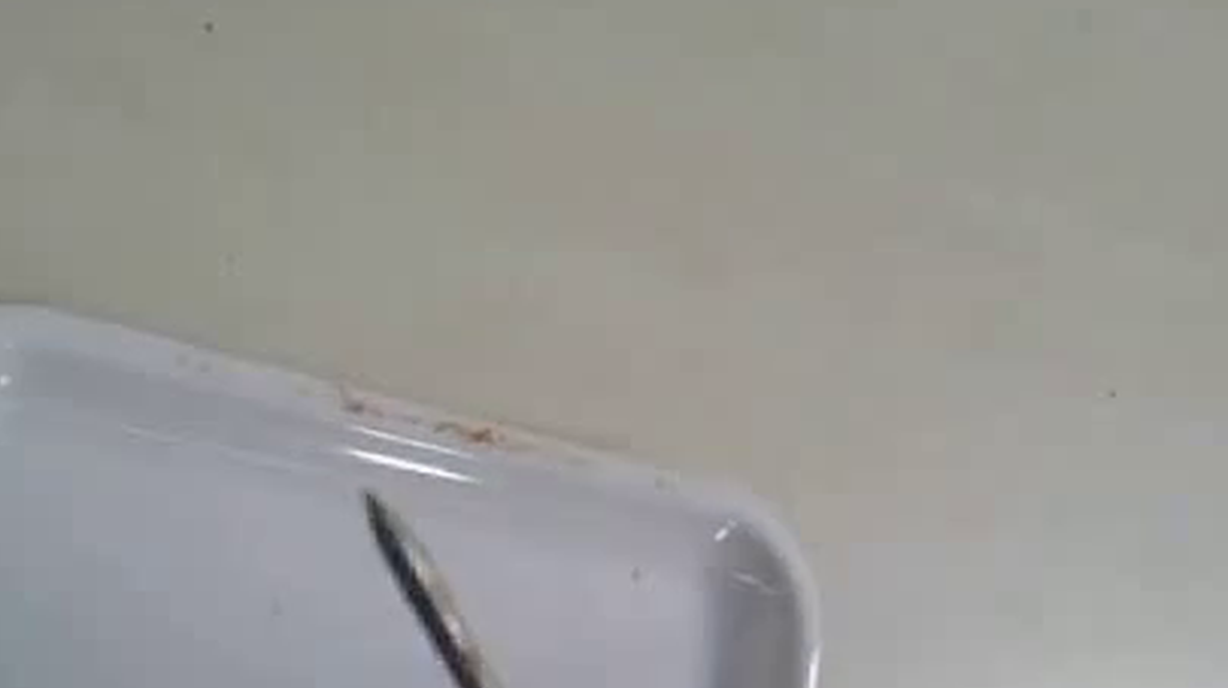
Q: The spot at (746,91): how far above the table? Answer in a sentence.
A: Its height is 0.0cm.
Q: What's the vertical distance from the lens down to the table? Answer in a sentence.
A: It's 26.0cm up.
